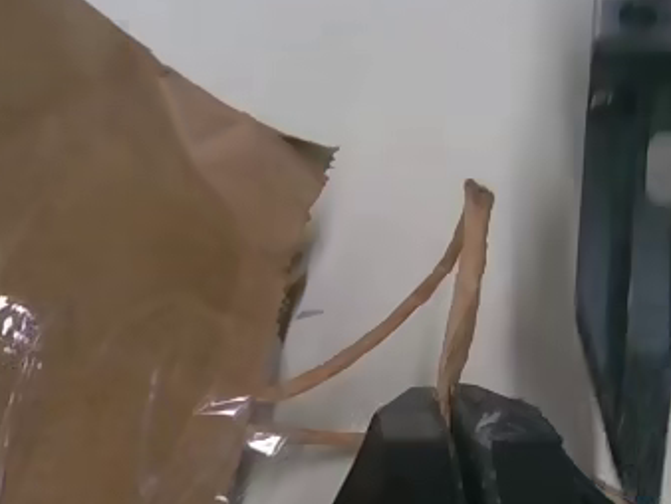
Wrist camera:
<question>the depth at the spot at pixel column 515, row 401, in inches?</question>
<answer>That's 3.2 inches.</answer>
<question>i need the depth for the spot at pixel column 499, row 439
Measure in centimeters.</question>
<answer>Maybe 7.4 centimeters.</answer>
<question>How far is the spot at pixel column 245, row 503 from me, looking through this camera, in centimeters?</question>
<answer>About 15.2 centimeters from the camera.</answer>
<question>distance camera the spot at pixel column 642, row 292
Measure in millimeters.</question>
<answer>125 millimeters or so.</answer>
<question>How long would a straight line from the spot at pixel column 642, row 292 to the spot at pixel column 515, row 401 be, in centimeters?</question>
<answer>They're about 5.4 centimeters apart.</answer>
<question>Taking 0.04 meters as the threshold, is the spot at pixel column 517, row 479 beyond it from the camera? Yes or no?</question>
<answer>Yes</answer>
